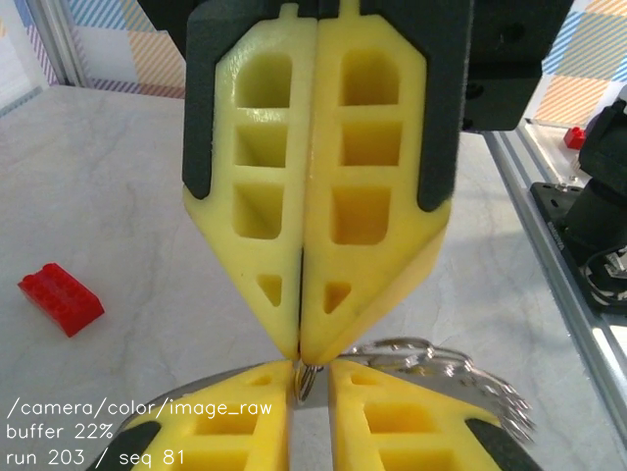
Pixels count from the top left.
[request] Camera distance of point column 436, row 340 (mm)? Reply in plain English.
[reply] The depth of point column 436, row 340 is 318 millimetres.
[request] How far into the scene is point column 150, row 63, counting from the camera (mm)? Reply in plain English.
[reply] Point column 150, row 63 sits 672 millimetres from the camera.
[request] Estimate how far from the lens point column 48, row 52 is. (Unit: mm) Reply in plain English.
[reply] The picture puts point column 48, row 52 at a depth of 644 millimetres.
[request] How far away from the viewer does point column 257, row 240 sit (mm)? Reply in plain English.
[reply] The camera sees point column 257, row 240 at a depth of 71 millimetres.
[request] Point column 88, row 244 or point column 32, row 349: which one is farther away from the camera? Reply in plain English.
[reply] Of point column 88, row 244 and point column 32, row 349, the more distant from the viewpoint is point column 88, row 244.
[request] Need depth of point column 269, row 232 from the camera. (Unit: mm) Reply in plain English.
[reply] The distance from the camera to point column 269, row 232 is 83 millimetres.
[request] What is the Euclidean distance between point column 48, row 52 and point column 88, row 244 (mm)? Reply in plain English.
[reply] The direct distance between point column 48, row 52 and point column 88, row 244 works out to 476 millimetres.
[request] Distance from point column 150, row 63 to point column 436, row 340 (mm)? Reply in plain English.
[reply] Between point column 436, row 340 and point column 150, row 63, the distance is 653 millimetres.
